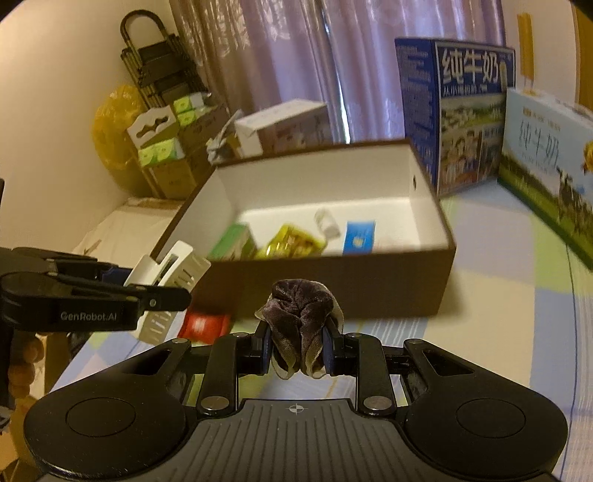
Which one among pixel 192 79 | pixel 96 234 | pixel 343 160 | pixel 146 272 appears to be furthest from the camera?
pixel 192 79

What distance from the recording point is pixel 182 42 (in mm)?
1402

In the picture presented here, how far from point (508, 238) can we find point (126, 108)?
1694 millimetres

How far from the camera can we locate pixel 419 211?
377mm

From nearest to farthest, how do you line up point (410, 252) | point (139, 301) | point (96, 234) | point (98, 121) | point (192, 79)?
point (139, 301)
point (410, 252)
point (98, 121)
point (96, 234)
point (192, 79)

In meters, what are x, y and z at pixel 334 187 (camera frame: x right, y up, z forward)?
(0.066, 0.119, 0.470)

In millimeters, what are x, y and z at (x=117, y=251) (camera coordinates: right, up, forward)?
(-847, 23, 1115)

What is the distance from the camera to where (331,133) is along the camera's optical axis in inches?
23.66

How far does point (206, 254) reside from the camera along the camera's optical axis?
1.431 feet

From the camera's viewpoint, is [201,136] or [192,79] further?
[192,79]

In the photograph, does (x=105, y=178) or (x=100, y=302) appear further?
(x=105, y=178)

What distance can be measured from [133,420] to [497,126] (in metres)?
0.585

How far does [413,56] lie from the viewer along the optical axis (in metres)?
0.305

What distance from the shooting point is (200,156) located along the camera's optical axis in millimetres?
1147

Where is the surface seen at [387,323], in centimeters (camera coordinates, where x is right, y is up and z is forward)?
(10.8, -8.0, 31.1)

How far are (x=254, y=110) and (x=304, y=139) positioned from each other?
125.0 centimetres

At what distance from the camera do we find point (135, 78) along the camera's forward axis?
1226 mm

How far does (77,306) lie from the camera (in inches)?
4.17

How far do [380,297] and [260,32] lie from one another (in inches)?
63.19

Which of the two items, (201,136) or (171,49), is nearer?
(201,136)

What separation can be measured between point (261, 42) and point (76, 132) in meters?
1.173

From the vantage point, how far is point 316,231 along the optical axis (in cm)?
45.3

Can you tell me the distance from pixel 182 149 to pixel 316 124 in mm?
729
